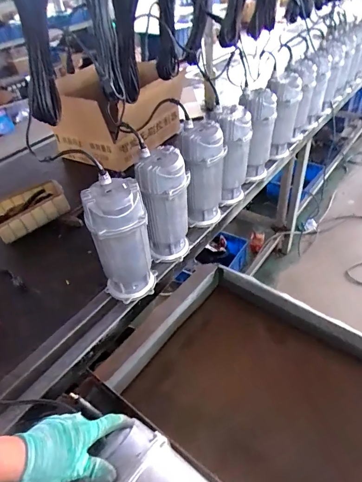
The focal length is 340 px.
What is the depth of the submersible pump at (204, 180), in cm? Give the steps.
Endpoints: (197, 121), (212, 224)
True span ~ 30.8 cm
Span in the image = sqrt((212 - 197)**2 + (224 - 121)**2) = 104 px
Depth = focal length * true span / span in the image = 340 * 30.8 / 104 = 100.7 cm
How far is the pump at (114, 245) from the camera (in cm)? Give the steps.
Endpoints: (102, 174), (140, 298)
True span ~ 30.5 cm
Span in the image = sqrt((140 - 102)**2 + (298 - 174)**2) = 130 px
Depth = focal length * true span / span in the image = 340 * 30.5 / 130 = 79.8 cm
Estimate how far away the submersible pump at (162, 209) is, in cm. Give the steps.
Endpoints: (157, 147), (181, 258)
True span ~ 30.1 cm
Span in the image = sqrt((181 - 157)**2 + (258 - 147)**2) = 114 px
Depth = focal length * true span / span in the image = 340 * 30.1 / 114 = 89.8 cm
